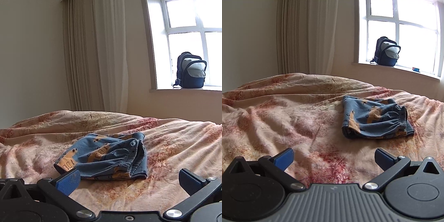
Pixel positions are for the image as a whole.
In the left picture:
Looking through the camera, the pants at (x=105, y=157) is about 37.1 cm away.
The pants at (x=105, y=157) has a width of 21.7 cm.
